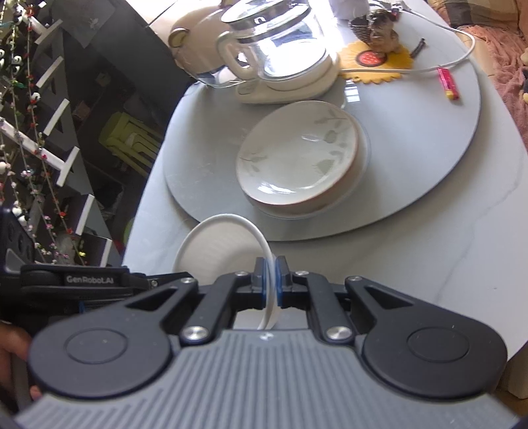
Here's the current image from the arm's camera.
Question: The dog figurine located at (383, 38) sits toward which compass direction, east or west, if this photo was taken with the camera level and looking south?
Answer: west

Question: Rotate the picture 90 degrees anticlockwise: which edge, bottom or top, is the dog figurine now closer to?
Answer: top

